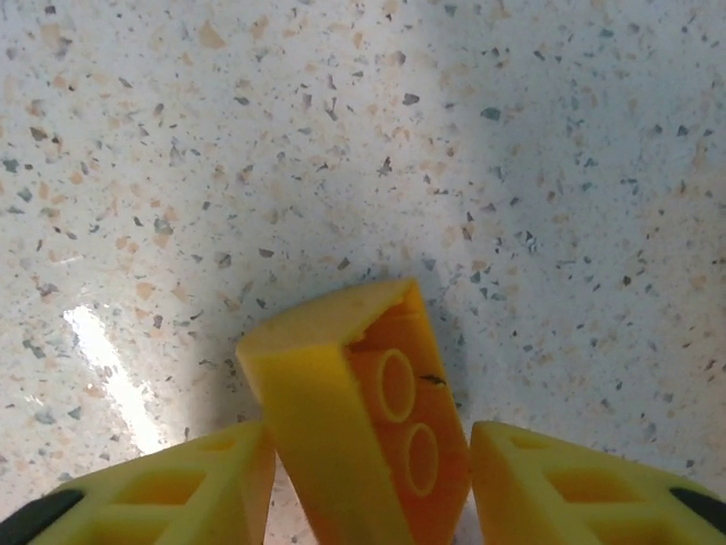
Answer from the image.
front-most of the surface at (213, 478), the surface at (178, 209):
the surface at (213, 478)
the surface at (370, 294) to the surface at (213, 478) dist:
4.3 centimetres
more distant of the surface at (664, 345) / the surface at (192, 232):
the surface at (664, 345)
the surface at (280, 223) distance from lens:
9.7 centimetres
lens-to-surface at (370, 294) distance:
9.0 centimetres
